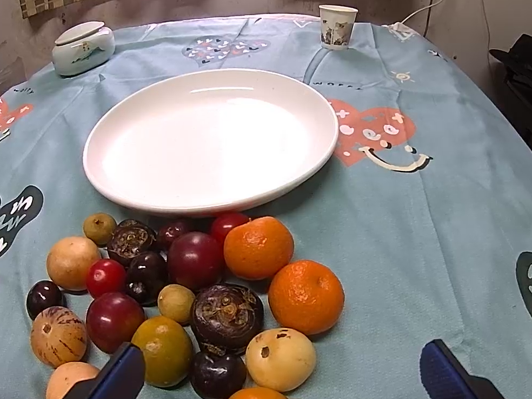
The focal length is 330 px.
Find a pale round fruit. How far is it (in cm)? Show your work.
Pixel: (280, 356)
Edge pixels: (245, 359), (316, 359)
Apparent size = 316 − 245 = 71 px
Actual size ≈ 3.9 cm
Distance from the camera = focal length × actual size / apparent size = 330 × 3.9 / 71 = 18.1 cm
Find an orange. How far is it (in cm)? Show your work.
Pixel: (307, 297)
Edge pixels: (271, 283), (342, 310)
Apparent size = √((342 − 271)² + (310 − 283)²) = 76 px
Actual size ≈ 4.5 cm
Distance from the camera = focal length × actual size / apparent size = 330 × 4.5 / 76 = 19.5 cm
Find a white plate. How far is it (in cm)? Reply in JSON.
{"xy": [211, 141], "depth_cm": 32.8}
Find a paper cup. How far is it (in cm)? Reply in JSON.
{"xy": [337, 19], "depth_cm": 48.9}
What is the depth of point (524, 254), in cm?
24.5
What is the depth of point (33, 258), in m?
0.234
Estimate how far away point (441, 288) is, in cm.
22.8
